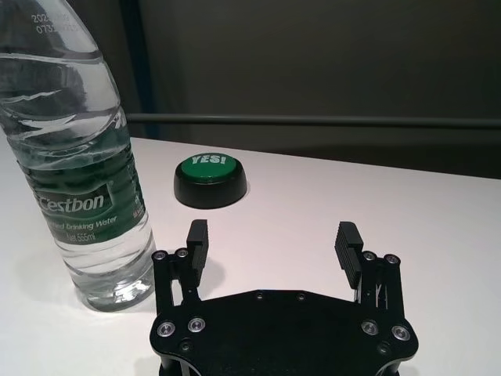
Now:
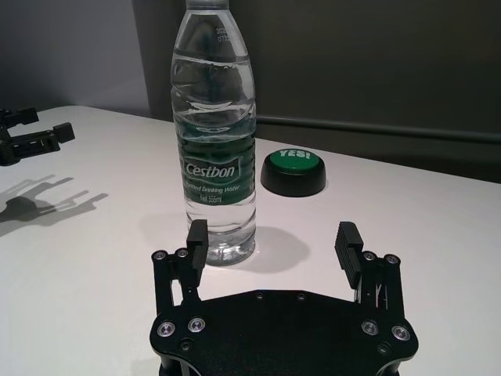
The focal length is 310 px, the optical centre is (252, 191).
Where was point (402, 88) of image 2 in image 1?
[330, 76]
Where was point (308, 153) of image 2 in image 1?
[224, 157]
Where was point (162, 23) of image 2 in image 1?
hidden
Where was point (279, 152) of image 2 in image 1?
[191, 159]
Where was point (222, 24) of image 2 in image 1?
[43, 10]
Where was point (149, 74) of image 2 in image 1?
hidden
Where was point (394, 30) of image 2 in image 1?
[316, 17]
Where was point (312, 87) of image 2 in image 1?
[241, 80]
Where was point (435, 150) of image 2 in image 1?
[367, 136]
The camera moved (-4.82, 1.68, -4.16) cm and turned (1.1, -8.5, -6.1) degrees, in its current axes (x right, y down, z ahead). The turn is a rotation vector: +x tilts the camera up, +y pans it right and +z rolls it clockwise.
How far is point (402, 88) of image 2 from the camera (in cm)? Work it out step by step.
Match in image 1: (330, 76)
Lens distortion: small
Without the rotation = (330, 76) rotated by (-1.1, 8.5, 6.1) degrees = (393, 89)
Shift in x = 393 - 402 = -9 px, too small to triangulate
Depth by eye ~ 84.6 cm
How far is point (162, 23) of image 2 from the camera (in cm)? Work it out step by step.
Match in image 1: hidden, so can't triangulate
Depth by eye ~ 70.2 cm
